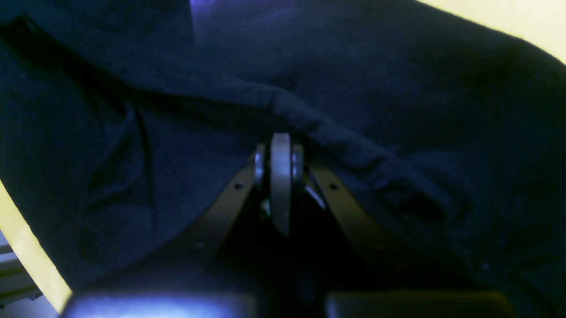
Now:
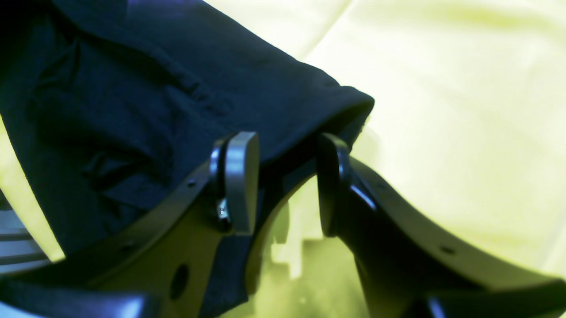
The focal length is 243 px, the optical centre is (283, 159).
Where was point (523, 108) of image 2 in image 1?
out of view
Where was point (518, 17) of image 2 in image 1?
out of view
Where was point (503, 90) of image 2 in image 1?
out of view
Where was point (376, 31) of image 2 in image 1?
out of view
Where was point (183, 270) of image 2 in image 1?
on the gripper
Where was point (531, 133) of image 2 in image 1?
out of view
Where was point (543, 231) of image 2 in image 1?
out of view
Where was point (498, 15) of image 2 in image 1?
out of view
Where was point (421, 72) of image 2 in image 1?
out of view
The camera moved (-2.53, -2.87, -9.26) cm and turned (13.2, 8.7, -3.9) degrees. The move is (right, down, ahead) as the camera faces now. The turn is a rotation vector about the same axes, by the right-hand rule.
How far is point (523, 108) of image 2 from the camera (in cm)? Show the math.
Same point in image 1: out of view, so can't triangulate
Estimated depth ~ 20.1 cm
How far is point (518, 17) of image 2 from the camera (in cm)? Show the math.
Same point in image 1: out of view, so can't triangulate
Estimated depth ~ 21.6 cm
